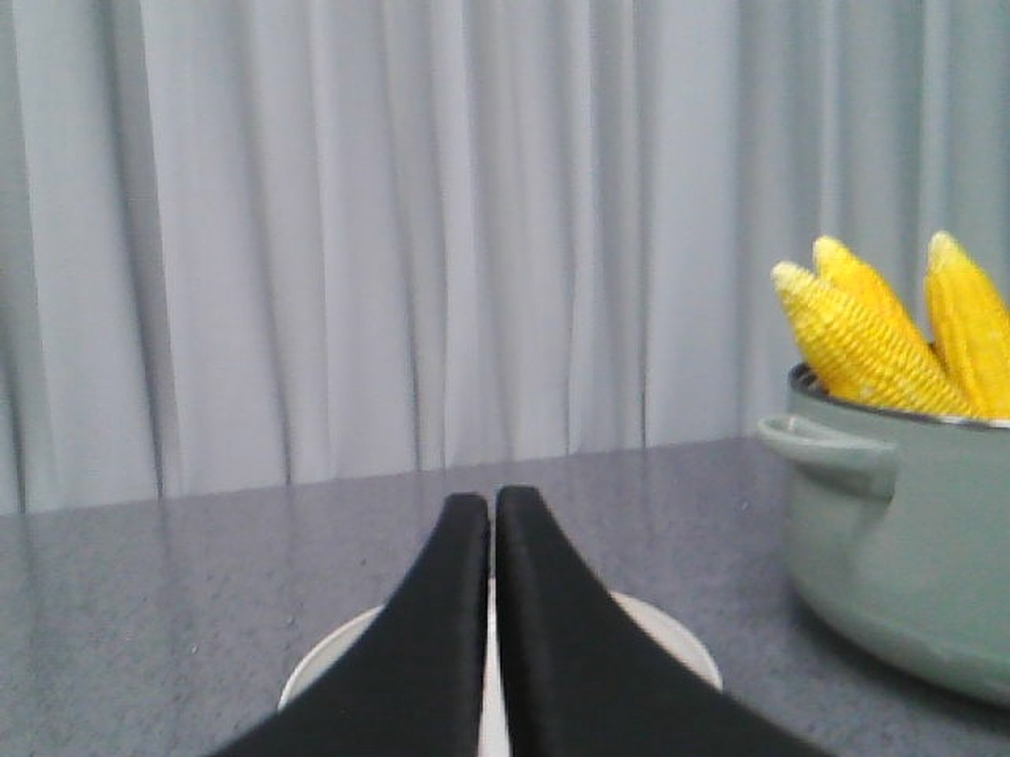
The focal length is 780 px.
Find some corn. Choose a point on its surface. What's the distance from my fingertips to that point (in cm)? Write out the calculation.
Where the fingertips would meet: at (489, 539), depth ≈ 12.0 cm
Corn: at (864, 361), depth ≈ 39.5 cm
Forward = object depth - fingertip depth = 39.5 - 12.0 = 27.5 cm
Right of the fingertips ≈ 18.7 cm
Down from the fingertips ≈ -2.1 cm
Total distance = √(forward² + right² + down²) = √(27.5² + 18.7² + (-2.1)²) = 33.3 cm
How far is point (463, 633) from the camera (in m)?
0.079
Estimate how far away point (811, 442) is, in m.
0.367
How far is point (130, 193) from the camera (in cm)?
75.0
